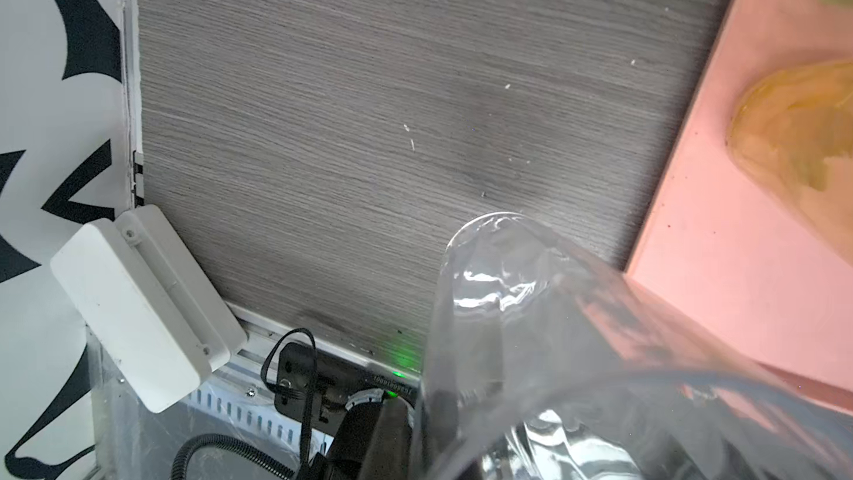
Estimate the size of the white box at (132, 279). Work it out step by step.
Real size ≈ 13.5 cm
Edges: (92, 222), (204, 381)
Size in pixels = √((204 - 92)² + (381 - 222)²) = 194 px
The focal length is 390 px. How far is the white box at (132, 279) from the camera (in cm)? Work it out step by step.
Depth = focal length × real size / size in pixels = 390 × 13.5 / 194 = 27.1 cm
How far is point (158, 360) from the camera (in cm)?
29.3
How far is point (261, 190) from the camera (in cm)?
30.1
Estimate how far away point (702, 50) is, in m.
0.209
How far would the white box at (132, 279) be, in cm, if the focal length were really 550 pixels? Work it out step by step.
Depth = focal length × real size / size in pixels = 550 × 13.5 / 194 = 38.3 cm
